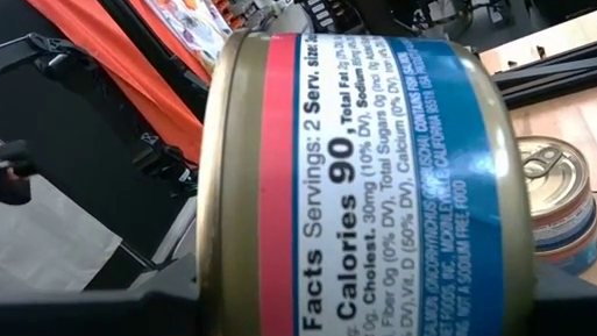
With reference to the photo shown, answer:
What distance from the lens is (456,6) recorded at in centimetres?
218.9

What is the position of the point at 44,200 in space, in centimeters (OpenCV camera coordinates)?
(-122.8, 15.7, 182.2)

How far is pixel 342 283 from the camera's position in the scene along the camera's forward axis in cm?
6.1

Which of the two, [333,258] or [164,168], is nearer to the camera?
[333,258]

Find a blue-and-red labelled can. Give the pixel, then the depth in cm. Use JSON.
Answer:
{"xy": [362, 200], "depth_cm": 6.2}

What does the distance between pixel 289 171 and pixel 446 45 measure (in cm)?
4.9

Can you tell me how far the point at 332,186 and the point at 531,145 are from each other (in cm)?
30.1

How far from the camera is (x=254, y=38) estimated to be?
0.080 metres

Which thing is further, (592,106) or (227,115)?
(592,106)

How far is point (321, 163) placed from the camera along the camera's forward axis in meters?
0.063

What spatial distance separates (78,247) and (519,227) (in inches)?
88.53

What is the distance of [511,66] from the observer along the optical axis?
0.608m

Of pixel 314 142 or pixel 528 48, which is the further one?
pixel 528 48

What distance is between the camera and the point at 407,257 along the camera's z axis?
0.061m

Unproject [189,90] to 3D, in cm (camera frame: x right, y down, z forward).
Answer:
(-20.0, -14.3, 68.6)

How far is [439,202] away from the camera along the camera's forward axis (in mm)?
62

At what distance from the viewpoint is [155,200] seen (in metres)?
2.234

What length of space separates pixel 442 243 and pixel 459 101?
27 millimetres
